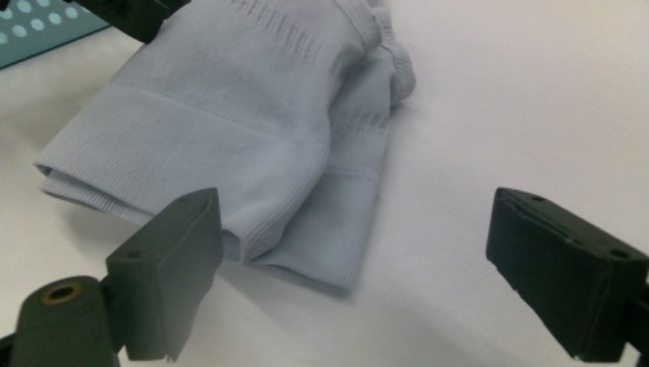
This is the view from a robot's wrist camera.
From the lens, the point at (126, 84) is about 16.5 cm away.
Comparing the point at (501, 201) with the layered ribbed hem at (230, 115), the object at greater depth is the layered ribbed hem at (230, 115).
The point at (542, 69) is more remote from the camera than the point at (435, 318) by 9.9 cm.
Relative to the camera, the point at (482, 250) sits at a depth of 14.9 cm.
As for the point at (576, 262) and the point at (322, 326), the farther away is the point at (322, 326).
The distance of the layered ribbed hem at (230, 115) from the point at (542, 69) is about 21.5 cm.
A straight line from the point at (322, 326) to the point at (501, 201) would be 8.5 cm long.
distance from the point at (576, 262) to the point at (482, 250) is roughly 8.6 cm
